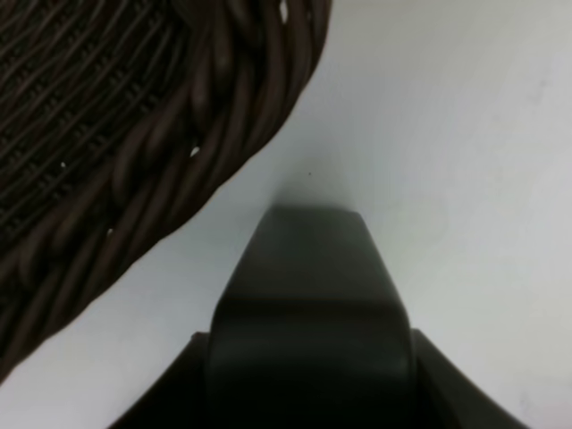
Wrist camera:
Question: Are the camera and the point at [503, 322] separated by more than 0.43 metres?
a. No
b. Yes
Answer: a

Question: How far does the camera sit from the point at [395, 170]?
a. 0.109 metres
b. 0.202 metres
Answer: b

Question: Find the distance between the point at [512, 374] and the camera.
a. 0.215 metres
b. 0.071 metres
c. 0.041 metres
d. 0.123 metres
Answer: a

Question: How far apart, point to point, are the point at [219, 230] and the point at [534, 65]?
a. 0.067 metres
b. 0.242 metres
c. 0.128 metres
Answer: c

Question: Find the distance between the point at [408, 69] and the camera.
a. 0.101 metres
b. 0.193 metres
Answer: b

